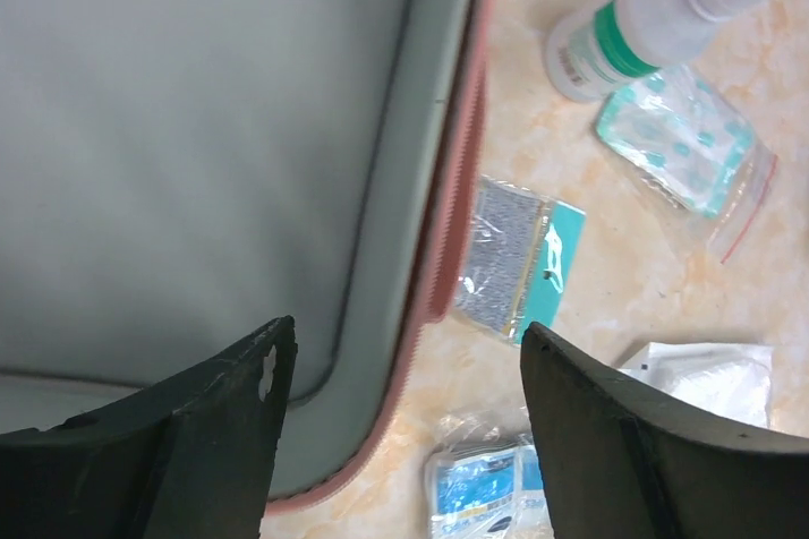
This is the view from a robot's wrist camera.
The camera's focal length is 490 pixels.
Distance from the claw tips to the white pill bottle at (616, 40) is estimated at 6.2in.
